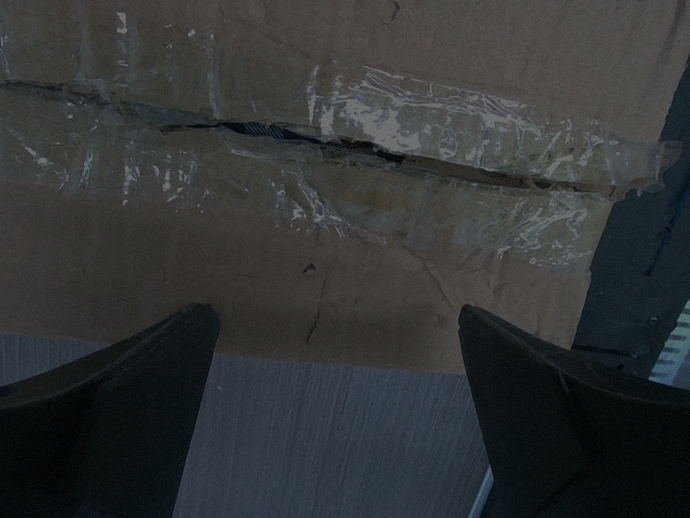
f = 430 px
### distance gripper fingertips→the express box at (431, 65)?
87 mm

